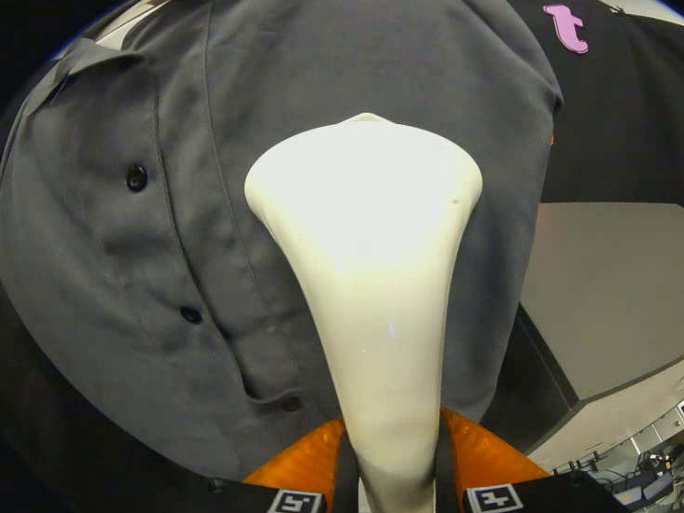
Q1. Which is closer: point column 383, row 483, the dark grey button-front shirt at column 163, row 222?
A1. point column 383, row 483

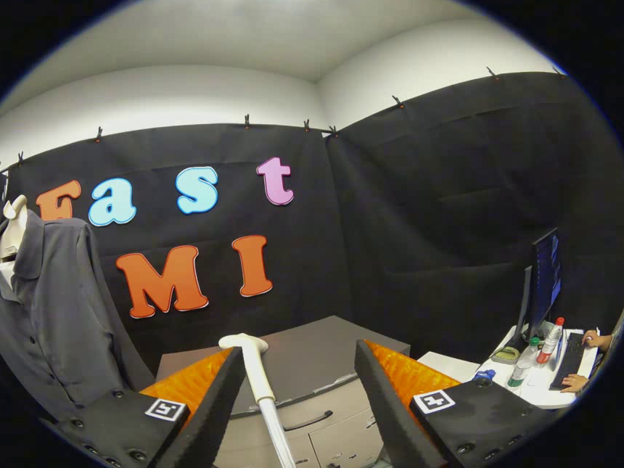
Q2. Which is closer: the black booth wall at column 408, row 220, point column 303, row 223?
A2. black booth wall at column 408, row 220

